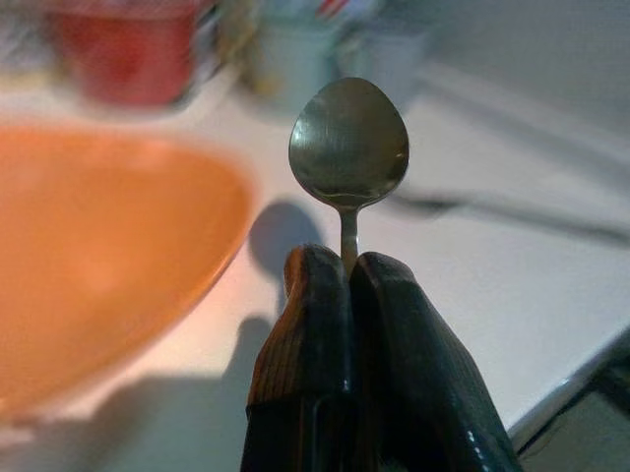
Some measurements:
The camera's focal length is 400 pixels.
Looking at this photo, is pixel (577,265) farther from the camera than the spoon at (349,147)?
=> yes
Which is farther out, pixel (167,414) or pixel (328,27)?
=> pixel (328,27)
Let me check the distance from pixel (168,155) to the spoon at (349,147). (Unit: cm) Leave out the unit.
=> 15.9
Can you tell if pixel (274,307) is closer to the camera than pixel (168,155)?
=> yes
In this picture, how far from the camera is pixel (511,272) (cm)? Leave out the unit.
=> 22.8
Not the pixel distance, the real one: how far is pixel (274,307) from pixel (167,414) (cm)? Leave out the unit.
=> 6.2
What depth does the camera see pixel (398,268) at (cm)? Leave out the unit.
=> 8.4
